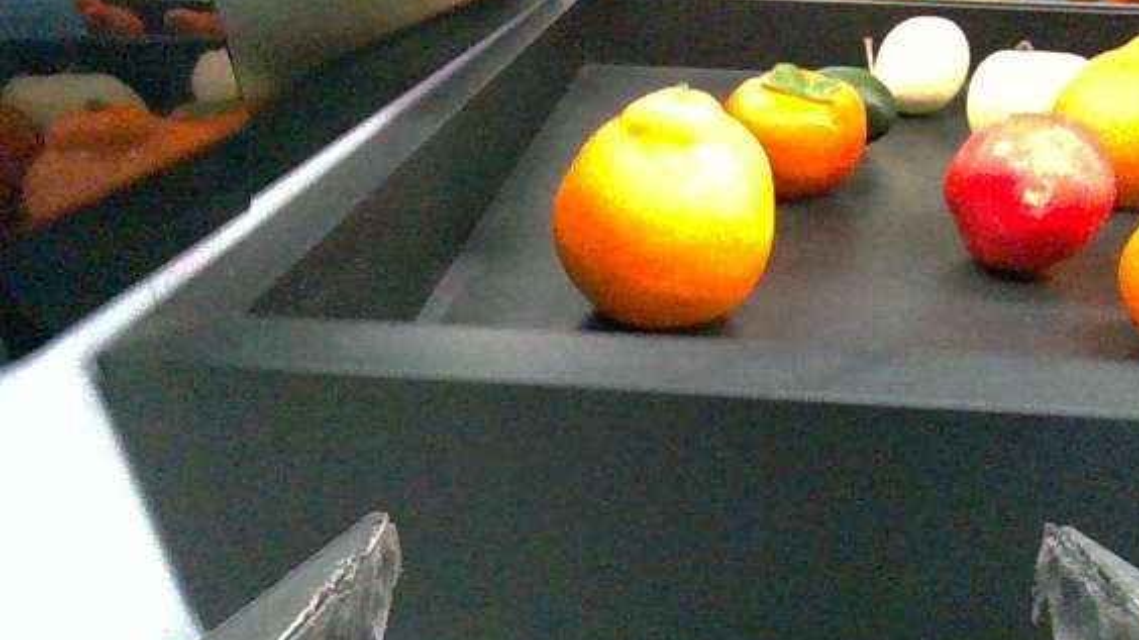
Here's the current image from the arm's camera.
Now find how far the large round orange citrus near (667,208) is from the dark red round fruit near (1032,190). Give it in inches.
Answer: 7.0 inches
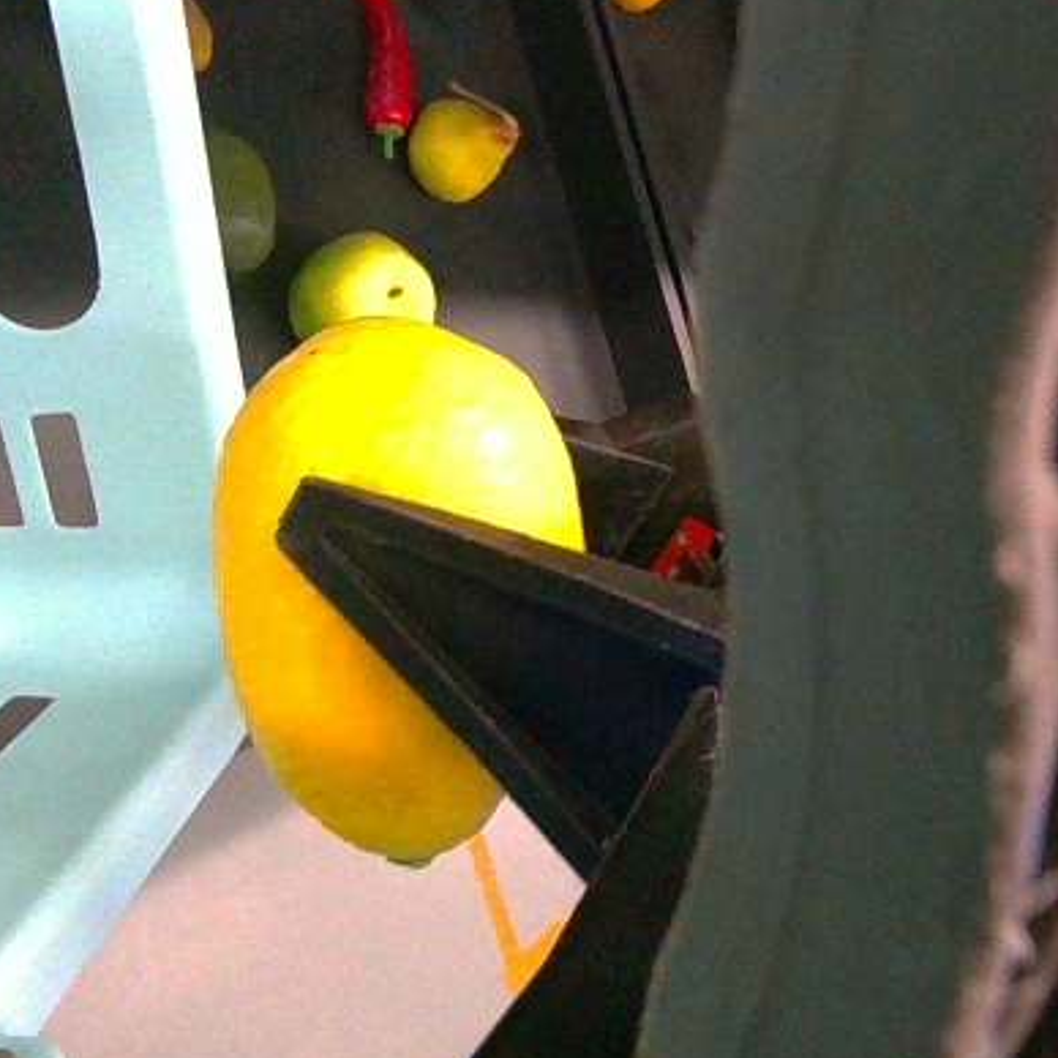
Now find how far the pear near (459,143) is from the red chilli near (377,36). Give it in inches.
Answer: 3.7 inches
